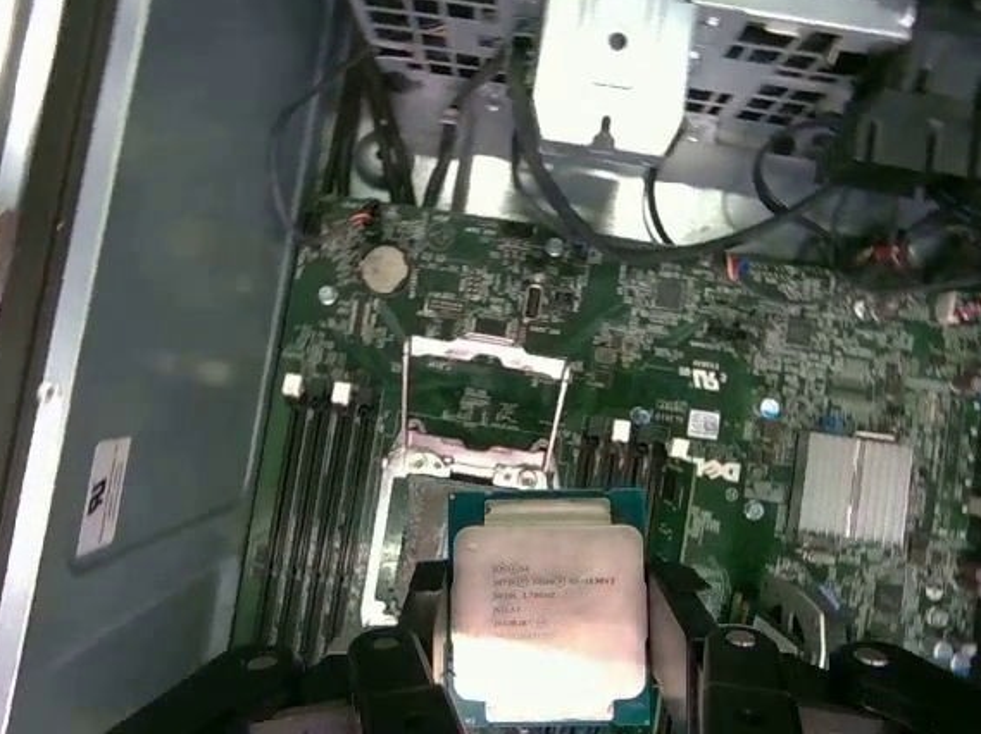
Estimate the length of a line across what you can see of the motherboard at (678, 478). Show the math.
Real span: about 30.5 cm
Edge pixels: (266, 419), (970, 521)
Apparent span = sqrt((970 - 266)^2 + (521 - 419)^2) = 711 px
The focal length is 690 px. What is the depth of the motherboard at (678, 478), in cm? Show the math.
Distance from the camera = focal length * real span / apparent span = 690 * 30.5 / 711 = 29.6 cm
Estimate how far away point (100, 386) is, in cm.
17.7
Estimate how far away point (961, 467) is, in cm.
29.0
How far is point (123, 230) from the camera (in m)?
0.171
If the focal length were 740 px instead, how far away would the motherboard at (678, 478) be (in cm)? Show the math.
Distance from the camera = focal length * real span / apparent span = 740 * 30.5 / 711 = 31.7 cm
